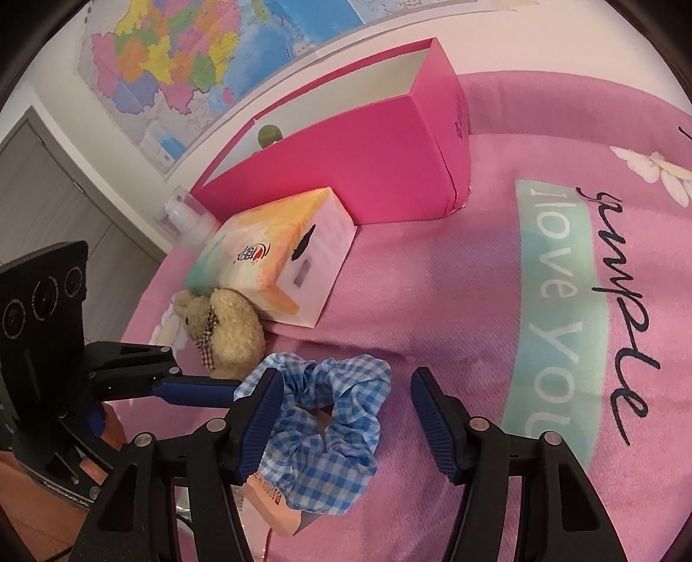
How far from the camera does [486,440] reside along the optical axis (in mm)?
65

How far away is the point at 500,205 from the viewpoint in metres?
0.145

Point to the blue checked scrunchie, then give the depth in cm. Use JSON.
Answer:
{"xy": [329, 428], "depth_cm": 10.3}

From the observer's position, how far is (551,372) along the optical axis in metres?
0.088

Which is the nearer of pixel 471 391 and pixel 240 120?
pixel 471 391

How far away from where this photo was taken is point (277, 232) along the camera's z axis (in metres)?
0.154

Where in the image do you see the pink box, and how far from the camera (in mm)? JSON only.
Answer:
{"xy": [368, 173], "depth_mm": 152}

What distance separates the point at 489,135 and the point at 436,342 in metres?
0.208

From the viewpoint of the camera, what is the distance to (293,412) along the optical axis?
0.114 metres

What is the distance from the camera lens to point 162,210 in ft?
0.655

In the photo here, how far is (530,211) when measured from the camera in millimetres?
125

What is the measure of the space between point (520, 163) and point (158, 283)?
594mm

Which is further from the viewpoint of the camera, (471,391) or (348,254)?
(348,254)

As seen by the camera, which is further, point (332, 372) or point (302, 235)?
point (302, 235)

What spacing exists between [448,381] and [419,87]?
0.484 ft

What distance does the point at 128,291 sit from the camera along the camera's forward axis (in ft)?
3.565

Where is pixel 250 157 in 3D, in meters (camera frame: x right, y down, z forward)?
(-0.071, -0.108, 0.165)

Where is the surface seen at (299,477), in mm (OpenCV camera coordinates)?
(-19, 69, 89)
